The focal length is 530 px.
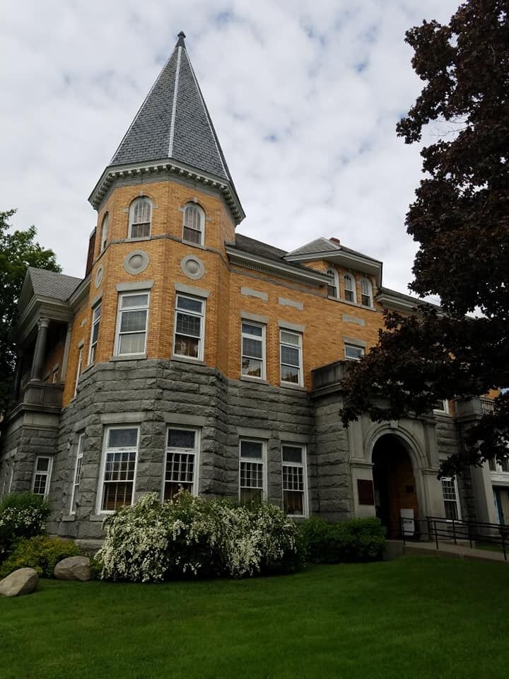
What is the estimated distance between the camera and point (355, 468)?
17.8m

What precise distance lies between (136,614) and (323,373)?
1228 cm

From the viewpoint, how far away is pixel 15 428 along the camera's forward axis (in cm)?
2334

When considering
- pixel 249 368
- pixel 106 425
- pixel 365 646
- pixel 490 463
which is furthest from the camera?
pixel 490 463

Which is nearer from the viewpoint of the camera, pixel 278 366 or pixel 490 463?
pixel 278 366

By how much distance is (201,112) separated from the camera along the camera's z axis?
72.8ft

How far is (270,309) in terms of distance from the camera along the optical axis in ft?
68.0

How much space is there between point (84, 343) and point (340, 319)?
10526mm

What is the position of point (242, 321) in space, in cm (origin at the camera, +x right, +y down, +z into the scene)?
(-44, -67, 1992)

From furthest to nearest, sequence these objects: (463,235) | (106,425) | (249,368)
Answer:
1. (249,368)
2. (106,425)
3. (463,235)

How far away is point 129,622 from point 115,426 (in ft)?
25.6

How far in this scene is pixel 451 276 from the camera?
10453mm

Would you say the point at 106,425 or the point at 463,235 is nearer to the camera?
the point at 463,235

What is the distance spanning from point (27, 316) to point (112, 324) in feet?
33.4

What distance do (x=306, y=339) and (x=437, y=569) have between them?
10214 millimetres

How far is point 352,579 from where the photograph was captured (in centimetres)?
1254

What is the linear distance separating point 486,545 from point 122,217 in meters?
18.3

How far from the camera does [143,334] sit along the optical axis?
56.3 ft

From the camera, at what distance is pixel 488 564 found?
13875 mm

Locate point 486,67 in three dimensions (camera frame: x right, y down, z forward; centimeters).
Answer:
(504, -592, 1161)

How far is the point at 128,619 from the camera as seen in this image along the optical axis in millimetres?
9125

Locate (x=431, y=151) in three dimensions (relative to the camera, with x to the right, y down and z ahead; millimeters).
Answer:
(4387, -4667, 13211)

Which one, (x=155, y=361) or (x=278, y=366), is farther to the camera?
(x=278, y=366)
